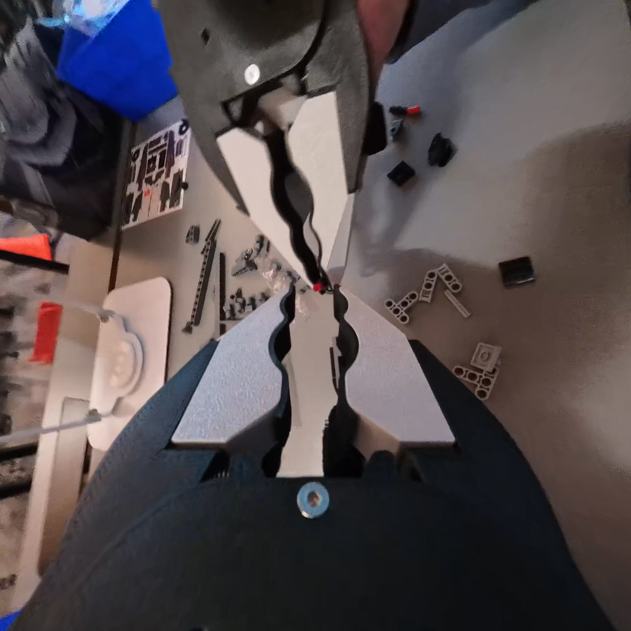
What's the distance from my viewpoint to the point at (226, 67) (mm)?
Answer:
Looks like 113 mm.
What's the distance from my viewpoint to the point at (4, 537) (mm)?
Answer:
Looks like 2163 mm.
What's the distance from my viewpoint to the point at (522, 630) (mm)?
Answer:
Looks like 36 mm.
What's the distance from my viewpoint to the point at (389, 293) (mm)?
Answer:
Looks like 212 mm.
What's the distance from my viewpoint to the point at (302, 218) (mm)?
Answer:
Looks like 176 mm.
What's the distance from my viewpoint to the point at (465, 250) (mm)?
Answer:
Looks like 191 mm.
